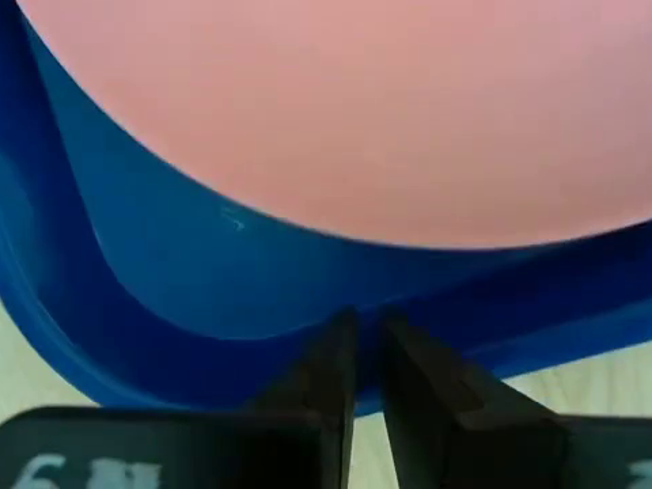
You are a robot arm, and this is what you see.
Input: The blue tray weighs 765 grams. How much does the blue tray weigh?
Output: The blue tray weighs 765 grams.
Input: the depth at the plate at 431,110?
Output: 0.115 meters
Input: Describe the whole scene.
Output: A blue tray with a raised rim and rounded corner rests on a pale, wood-look surface. A smooth pink object with a curved edge is in or above the tray and runs out of the top of the view. The dark fingers of a gripper reach in from the bottom, with some white markings on the dark parts beside them.
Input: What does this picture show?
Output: It shows a close view of a round pink object over a blue tray, with dark gripper fingers at the bottom edge.
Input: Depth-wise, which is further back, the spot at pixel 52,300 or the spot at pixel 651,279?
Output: the spot at pixel 52,300
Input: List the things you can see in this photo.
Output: A round pink object, a blue tray, a dark gripper and a pale wood-look surface.
